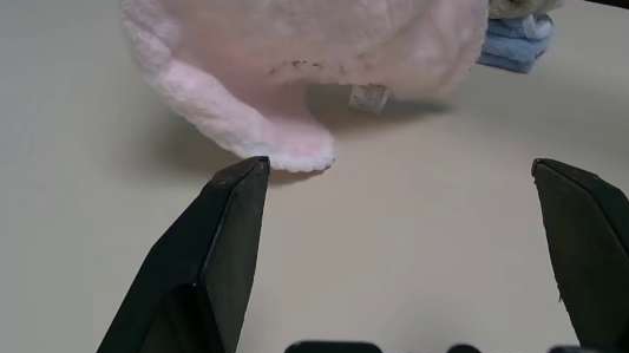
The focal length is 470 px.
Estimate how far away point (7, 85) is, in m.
0.327
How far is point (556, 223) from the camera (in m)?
0.106
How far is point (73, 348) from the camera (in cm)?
16.7
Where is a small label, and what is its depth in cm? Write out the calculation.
Pixel: (366, 98)
Endpoints: (352, 94), (385, 101)
Span in the image = sqrt((385 - 352)^2 + (101 - 94)^2) = 34 px
Physical span: about 2.4 cm
Distance = focal length * physical span / span in the image = 470 * 2.4 / 34 = 33.2 cm
